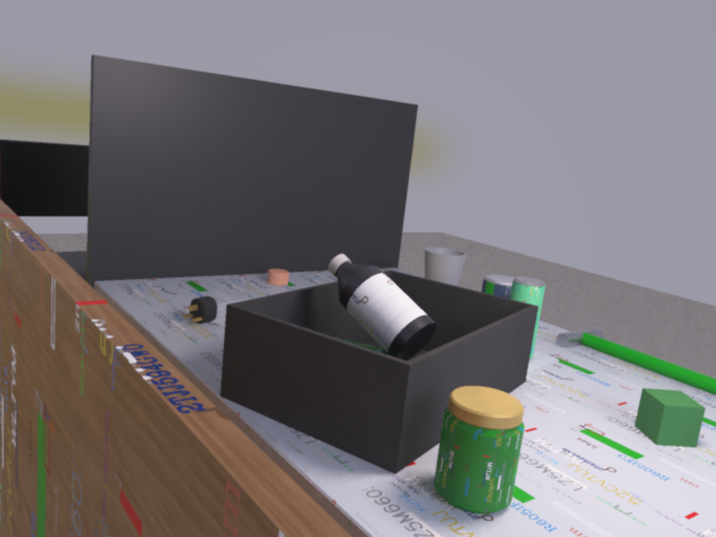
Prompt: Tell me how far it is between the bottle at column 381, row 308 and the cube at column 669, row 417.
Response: About 38.4 centimeters.

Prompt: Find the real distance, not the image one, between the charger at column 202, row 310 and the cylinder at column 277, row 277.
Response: Around 33.8 centimeters, point to point.

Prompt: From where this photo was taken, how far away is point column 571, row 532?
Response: It's roughly 59.9 centimeters from the lens.

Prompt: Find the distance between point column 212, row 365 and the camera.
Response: Estimated at 90.7 centimeters.

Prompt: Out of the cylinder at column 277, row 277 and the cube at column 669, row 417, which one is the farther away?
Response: the cylinder

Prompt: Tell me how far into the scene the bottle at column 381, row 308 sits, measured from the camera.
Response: I'd say 79.1 centimeters.

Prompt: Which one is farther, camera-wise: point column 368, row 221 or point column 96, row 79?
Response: Point column 368, row 221 is the more distant one.

